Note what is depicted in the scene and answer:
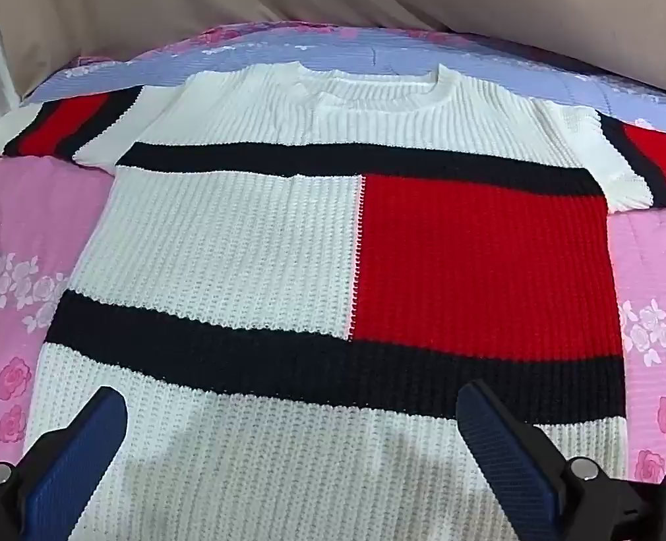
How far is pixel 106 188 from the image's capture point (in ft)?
1.269

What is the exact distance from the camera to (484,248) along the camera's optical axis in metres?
0.307

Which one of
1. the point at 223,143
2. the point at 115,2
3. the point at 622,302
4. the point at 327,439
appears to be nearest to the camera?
the point at 327,439

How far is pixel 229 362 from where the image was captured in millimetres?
243

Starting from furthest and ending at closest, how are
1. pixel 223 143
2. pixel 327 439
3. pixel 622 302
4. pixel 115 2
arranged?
pixel 115 2 > pixel 223 143 > pixel 622 302 > pixel 327 439

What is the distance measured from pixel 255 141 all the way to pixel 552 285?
12.29 inches

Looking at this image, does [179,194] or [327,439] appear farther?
[179,194]

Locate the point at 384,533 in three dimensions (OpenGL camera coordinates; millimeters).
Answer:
(31, -138, -182)

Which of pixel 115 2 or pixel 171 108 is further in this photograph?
pixel 115 2

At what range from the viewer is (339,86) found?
0.485 m

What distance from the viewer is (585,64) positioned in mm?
592

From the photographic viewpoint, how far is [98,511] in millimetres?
179

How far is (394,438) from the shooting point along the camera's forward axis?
0.714 ft

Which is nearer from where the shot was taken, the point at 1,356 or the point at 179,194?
the point at 1,356

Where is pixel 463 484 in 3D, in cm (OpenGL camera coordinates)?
(7.6, -11.9, -19.8)

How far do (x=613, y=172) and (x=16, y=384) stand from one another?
61.9cm

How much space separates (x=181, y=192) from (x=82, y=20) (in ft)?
1.969

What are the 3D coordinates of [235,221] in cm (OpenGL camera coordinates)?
(-7.9, 4.0, -32.6)

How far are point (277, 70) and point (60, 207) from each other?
342mm

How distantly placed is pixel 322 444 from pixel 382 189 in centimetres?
21.9

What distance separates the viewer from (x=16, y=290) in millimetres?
298

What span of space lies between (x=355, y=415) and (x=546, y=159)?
32.6 cm

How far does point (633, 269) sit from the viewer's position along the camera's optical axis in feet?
1.064
